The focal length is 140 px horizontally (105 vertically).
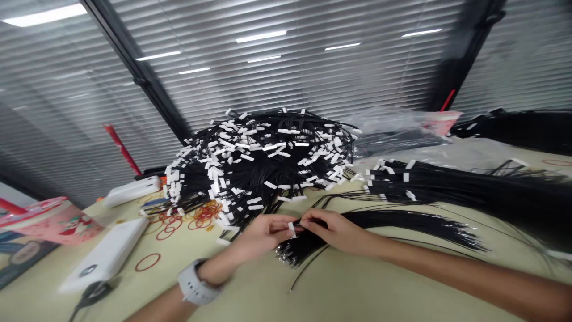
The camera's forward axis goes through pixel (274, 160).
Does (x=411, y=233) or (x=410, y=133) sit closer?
(x=411, y=233)

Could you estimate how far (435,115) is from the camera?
1.578ft

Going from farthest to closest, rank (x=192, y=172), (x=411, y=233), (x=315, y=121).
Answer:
(x=192, y=172)
(x=315, y=121)
(x=411, y=233)

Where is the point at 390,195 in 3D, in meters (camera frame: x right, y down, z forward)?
(0.260, 0.105, 0.315)

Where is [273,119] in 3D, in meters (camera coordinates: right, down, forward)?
(-0.005, -0.148, 0.391)

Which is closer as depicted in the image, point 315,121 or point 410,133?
point 315,121

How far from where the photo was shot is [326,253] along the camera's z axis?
0.230 meters

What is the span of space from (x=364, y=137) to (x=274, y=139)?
34.9cm

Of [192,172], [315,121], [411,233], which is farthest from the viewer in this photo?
[192,172]

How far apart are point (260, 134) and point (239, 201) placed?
210mm

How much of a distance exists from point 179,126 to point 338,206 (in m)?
0.659

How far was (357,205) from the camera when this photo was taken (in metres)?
0.308

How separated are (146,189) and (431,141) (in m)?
0.961

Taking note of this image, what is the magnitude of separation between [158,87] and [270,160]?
548 millimetres

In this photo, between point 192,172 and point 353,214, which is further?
point 192,172

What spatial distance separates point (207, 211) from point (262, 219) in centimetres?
20.4

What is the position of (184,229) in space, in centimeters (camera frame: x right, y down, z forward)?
(-21.1, 21.3, 32.6)

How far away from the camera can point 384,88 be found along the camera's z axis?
0.520 meters

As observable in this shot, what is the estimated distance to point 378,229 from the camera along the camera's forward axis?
0.817 ft

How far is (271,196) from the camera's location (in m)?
0.337

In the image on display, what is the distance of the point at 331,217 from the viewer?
0.744 feet

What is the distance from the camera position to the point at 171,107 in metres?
0.532

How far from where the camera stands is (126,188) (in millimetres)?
505
